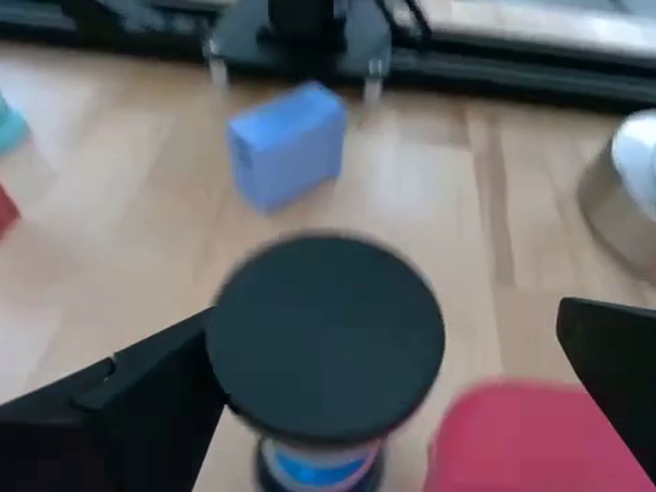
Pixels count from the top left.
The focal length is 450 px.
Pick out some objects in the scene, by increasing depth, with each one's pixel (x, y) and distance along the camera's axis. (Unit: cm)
black round lid jar: [320, 339]; 8.4 cm
blue box: [280, 149]; 21.1 cm

